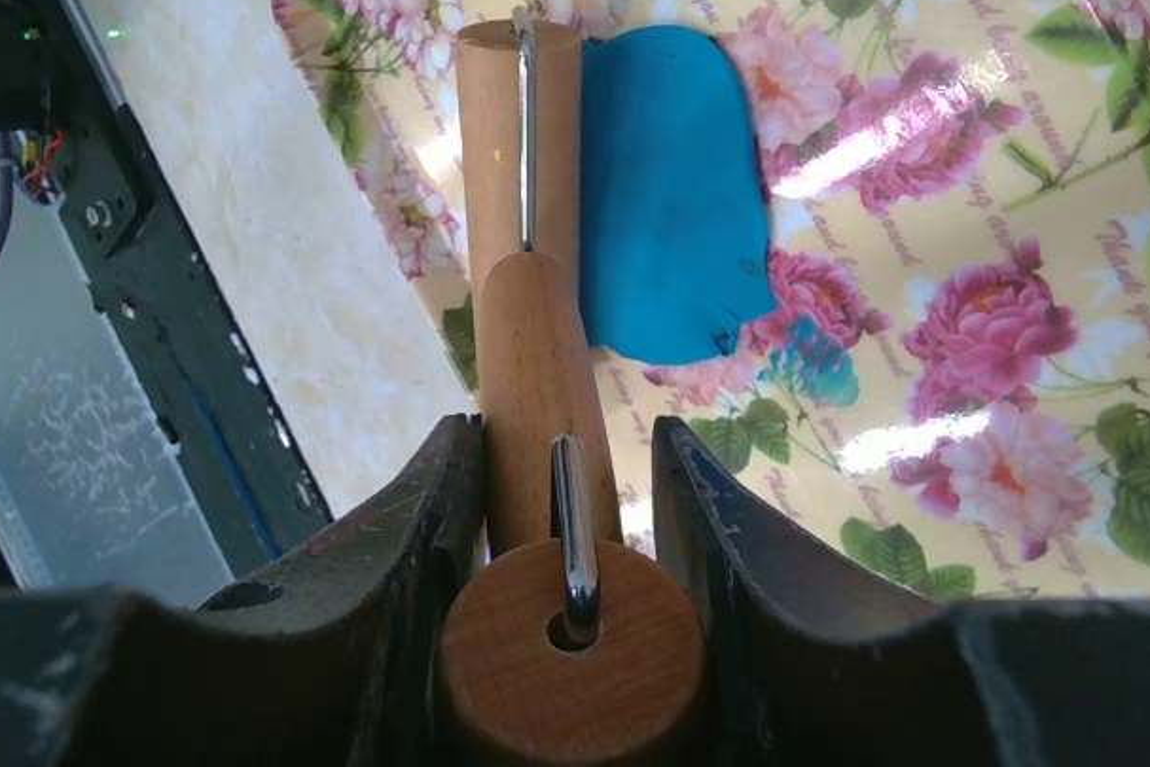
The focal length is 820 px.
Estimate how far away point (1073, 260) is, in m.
0.168
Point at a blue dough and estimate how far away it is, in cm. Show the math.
Pixel: (669, 199)
Opposite edges: (656, 28), (682, 362)
Size in pixels = √((682 - 656)² + (362 - 28)²) = 335 px
True size ≈ 8.9 cm
Distance = focal length · true size / size in pixels = 820 · 8.9 / 335 = 21.8 cm
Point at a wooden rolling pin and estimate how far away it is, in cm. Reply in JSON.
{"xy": [569, 673], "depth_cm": 7.0}
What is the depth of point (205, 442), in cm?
43.9
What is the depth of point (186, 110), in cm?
36.8
